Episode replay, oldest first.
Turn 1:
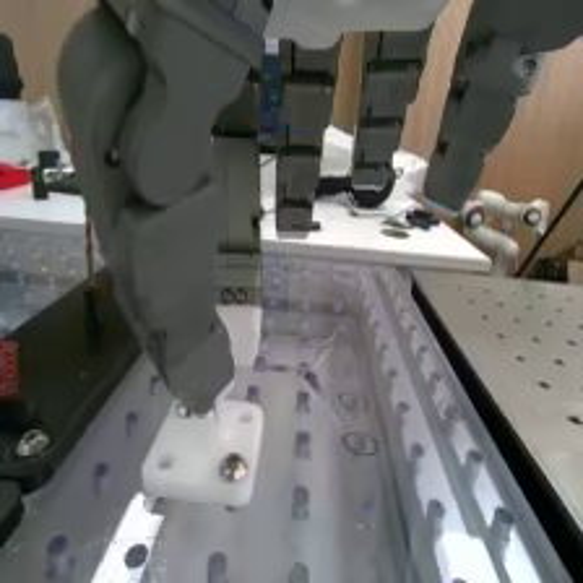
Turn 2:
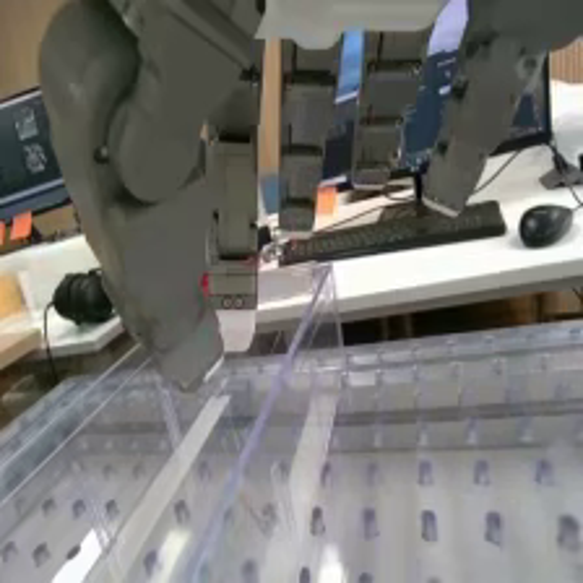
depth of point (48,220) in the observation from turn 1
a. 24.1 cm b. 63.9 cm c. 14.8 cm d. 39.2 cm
b
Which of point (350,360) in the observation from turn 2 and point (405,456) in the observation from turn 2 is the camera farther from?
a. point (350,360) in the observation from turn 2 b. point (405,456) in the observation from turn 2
a
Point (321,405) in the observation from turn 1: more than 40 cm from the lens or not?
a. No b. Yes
a
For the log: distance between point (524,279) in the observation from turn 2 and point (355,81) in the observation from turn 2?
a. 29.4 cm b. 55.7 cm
b
